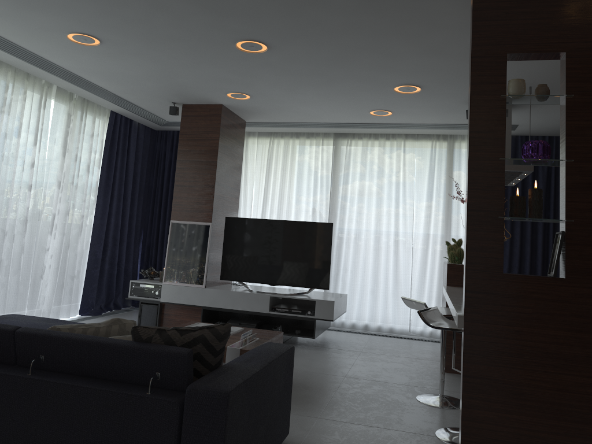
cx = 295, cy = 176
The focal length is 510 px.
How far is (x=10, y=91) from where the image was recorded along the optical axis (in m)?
4.98

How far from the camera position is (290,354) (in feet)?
8.93

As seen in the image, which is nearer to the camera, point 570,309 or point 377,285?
point 570,309

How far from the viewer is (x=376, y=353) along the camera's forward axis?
518cm

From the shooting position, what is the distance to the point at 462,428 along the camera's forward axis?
8.00 feet

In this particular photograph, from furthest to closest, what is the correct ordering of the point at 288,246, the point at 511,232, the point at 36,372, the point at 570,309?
1. the point at 511,232
2. the point at 288,246
3. the point at 570,309
4. the point at 36,372

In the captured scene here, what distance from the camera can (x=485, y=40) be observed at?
2.67 meters

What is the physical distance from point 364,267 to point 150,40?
13.0 feet

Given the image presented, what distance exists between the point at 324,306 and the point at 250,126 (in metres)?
2.75

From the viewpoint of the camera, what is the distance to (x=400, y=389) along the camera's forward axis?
154 inches

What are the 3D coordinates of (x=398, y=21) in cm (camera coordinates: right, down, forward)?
(68, -103, 337)

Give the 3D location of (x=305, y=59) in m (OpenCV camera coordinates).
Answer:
(0.08, -0.96, 4.20)

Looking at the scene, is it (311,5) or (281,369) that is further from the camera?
(311,5)

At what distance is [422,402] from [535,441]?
4.30ft

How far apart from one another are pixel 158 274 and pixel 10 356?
385 cm

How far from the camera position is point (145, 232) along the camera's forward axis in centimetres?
738

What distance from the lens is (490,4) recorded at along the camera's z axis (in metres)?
2.69

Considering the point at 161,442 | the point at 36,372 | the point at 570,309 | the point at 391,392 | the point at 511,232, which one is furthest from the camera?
the point at 511,232

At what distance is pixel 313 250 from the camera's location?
5453mm

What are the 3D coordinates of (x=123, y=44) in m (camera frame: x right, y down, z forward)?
(-1.40, -1.07, 4.16)

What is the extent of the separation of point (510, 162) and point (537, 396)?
112cm

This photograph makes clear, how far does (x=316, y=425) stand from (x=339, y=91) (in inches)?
120

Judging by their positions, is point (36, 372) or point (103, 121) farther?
point (103, 121)
